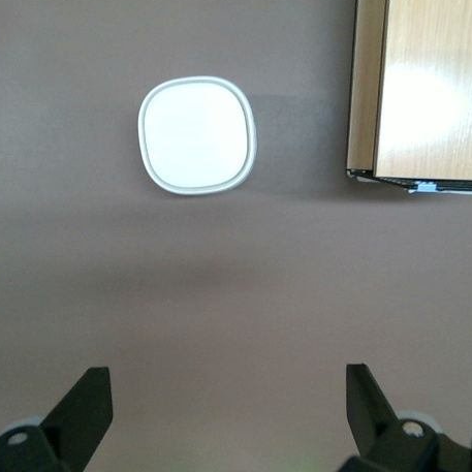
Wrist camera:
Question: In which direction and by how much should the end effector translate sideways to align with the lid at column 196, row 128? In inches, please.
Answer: Left by 2.4 inches.

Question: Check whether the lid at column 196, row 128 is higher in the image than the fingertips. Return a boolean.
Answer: True.

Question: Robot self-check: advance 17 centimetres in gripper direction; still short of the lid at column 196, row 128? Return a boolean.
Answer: True

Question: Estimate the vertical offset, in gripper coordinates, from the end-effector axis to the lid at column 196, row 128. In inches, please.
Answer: Up by 4.8 inches.

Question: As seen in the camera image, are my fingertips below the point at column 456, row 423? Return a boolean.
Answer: False.

